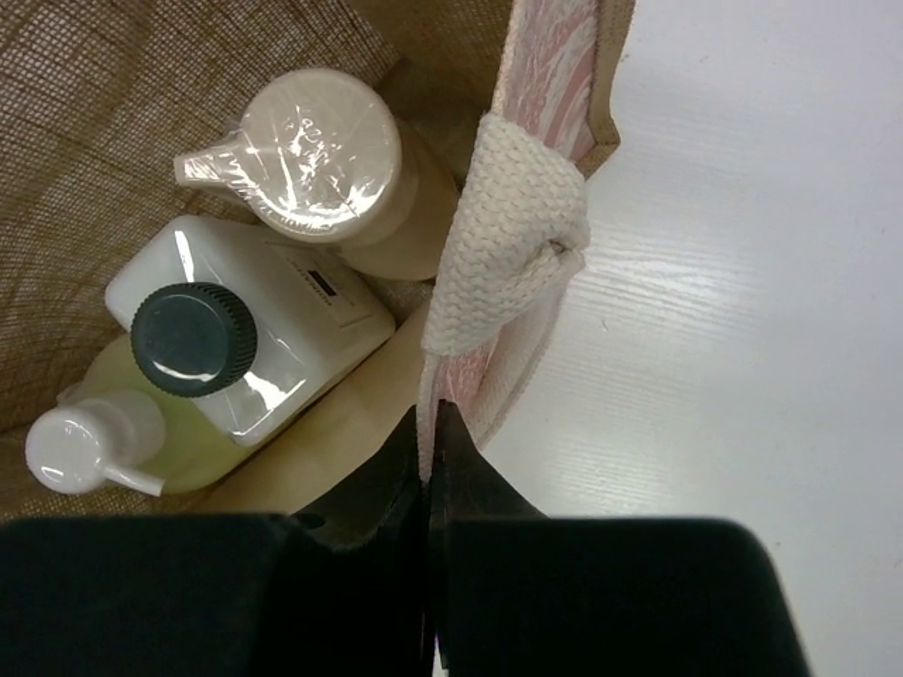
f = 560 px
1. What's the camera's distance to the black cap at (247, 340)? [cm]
16.7 cm
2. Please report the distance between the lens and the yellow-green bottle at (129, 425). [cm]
19.1 cm
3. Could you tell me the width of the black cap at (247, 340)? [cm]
3.6 cm
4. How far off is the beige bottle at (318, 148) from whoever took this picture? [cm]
14.8 cm
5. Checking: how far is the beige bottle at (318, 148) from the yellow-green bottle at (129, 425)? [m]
0.119 m
